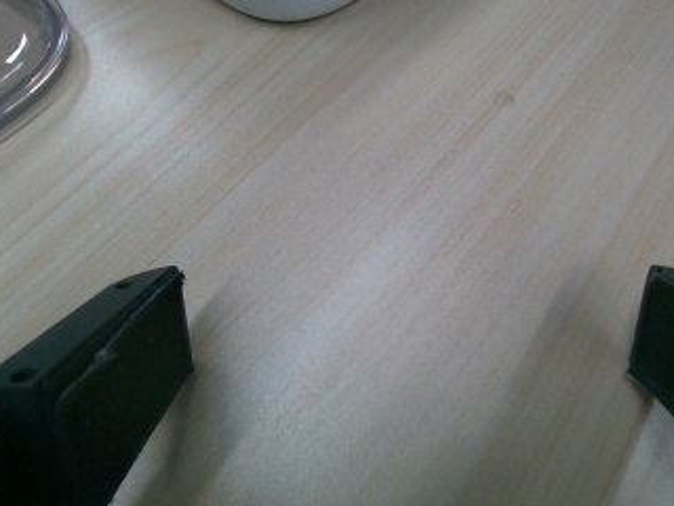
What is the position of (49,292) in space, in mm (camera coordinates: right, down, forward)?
(-65, 9, 107)

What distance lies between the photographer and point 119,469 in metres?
0.067

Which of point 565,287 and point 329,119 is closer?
point 565,287

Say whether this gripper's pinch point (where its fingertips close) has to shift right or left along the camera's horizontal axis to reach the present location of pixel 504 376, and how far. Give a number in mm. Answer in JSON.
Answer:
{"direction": "right", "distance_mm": 18}

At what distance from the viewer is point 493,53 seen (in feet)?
0.445

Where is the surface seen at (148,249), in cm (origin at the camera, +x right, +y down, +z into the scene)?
(-4.4, -0.1, 11.1)

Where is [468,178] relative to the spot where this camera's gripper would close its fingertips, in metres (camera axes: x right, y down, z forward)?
(0.017, -0.026, 0.004)

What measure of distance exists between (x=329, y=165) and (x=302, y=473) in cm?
7.2

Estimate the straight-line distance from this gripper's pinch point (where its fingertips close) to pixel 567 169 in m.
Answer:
0.052

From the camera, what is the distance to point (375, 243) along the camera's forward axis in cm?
10.8

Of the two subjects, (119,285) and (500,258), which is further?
(500,258)

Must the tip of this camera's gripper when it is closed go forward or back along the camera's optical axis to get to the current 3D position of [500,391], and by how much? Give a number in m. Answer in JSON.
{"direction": "back", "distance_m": 0.020}

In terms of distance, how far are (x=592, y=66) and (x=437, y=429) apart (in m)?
0.116

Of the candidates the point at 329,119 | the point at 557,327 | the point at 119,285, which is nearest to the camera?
the point at 119,285

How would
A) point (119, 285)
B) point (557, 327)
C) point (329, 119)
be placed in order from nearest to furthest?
point (119, 285) → point (557, 327) → point (329, 119)

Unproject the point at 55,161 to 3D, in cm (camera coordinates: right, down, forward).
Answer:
(-7.4, -2.4, 12.4)

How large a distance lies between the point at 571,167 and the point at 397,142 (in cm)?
4.6

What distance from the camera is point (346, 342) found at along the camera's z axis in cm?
9.8

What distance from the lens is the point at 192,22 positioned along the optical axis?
0.147 metres

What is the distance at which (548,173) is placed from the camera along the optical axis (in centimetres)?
11.5

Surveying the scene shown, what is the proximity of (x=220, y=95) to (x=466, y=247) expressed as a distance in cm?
8.2

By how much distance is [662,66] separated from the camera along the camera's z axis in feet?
0.431

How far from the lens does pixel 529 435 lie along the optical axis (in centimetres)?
8.7

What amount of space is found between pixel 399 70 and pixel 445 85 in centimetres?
1.5

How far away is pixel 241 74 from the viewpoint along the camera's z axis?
13.6 centimetres

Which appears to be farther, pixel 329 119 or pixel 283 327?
pixel 329 119

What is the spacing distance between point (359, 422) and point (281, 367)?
20 millimetres
